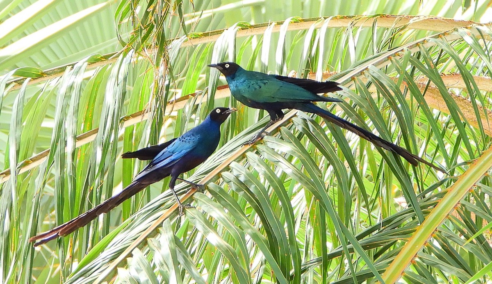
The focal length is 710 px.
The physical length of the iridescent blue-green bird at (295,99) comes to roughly 0.5 meters.
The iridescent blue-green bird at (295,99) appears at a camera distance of 1.3 meters.
